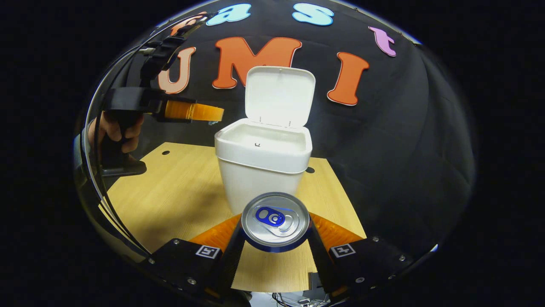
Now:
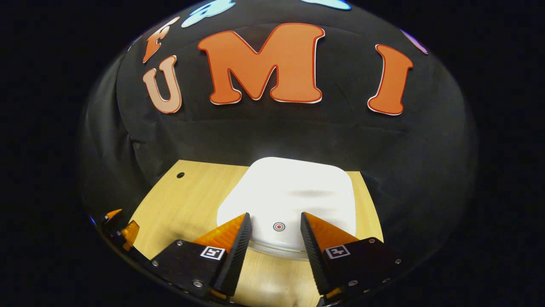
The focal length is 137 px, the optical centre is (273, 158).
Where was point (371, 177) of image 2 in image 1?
[337, 163]
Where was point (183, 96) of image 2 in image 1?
[190, 80]
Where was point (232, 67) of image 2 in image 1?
[235, 63]
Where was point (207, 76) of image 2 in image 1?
[215, 66]
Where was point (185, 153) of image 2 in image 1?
[172, 135]
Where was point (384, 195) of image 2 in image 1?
[351, 181]
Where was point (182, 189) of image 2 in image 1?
[166, 162]
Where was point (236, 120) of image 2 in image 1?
[227, 102]
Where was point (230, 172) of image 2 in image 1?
[212, 151]
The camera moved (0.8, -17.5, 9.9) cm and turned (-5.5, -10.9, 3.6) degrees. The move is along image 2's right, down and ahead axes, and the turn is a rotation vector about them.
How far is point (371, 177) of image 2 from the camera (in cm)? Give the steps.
In image 1: (337, 163)
Lens distortion: too large to triangulate
Estimated depth ≈ 57.9 cm
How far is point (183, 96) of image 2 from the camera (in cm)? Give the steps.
In image 1: (190, 80)
Lens distortion: too large to triangulate
Estimated depth ≈ 37.8 cm
